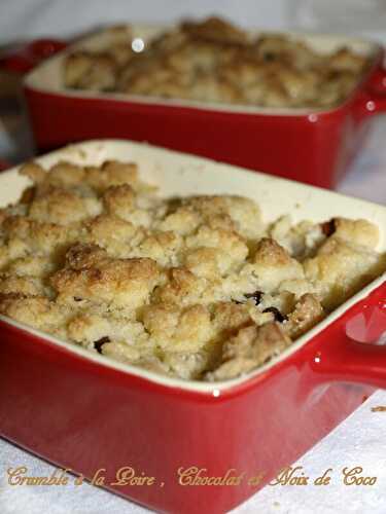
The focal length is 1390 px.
How far away from the viewer does the baked dessert at x=218, y=67 sit (mm)?
Answer: About 583 mm
Longest visible extent of the baked dessert at x=218, y=67 (mm)?
Answer: About 125 mm
